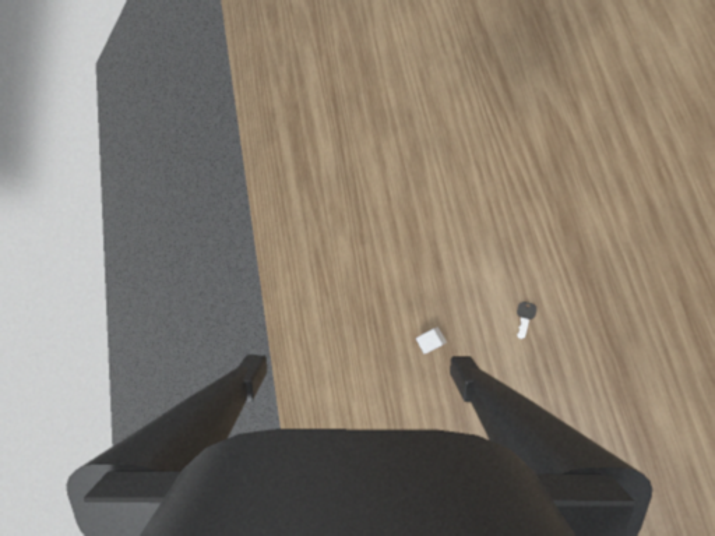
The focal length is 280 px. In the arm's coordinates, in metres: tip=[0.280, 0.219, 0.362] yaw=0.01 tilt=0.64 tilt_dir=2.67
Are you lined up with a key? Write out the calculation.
Key: pixel (525, 316)
Where the gripper would land if lowered vertically: (486, 305)
Error right in the image ~ 0.043 m
Error up in the image ~ -0.009 m
Image right, in the arm's axes = (cos(yaw), sin(yaw)) = (cos(0.01), sin(0.01)) = (1.000, 0.010)
Image up, in the arm's axes = (-sin(yaw), cos(yaw)) = (-0.010, 1.000)
Move = error right * image right + error up * image up = 0.043 * (1.000, 0.010) + (-0.009) * (-0.010, 1.000) = (0.043, -0.009) m
New position = tip + move = (0.280, 0.219) + (0.043, -0.009) = (0.323, 0.210) m
Length of the move = sqrt(0.043**2 + (-0.009)**2) = 0.044 m
Lined up (within 0.02 m)? 0.044 >= 0.02, so no
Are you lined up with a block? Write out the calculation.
Block: pixel (430, 339)
Where the gripper would land if lowered vertically: (486, 305)
Error right in the image ~ -0.065 m
Error up in the image ~ -0.047 m
Image right, in the arm's axes = (cos(yaw), sin(yaw)) = (cos(0.01), sin(0.01)) = (1.000, 0.010)
Image up, in the arm's axes = (-sin(yaw), cos(yaw)) = (-0.010, 1.000)
Move = error right * image right + error up * image up = -0.065 * (1.000, 0.010) + (-0.047) * (-0.010, 1.000) = (-0.065, -0.048) m
New position = tip + move = (0.280, 0.219) + (-0.065, -0.048) = (0.215, 0.171) m
Length of the move = sqrt((-0.065)**2 + (-0.048)**2) = 0.081 m
Lined up (within 0.02 m)? 0.081 >= 0.02, so no
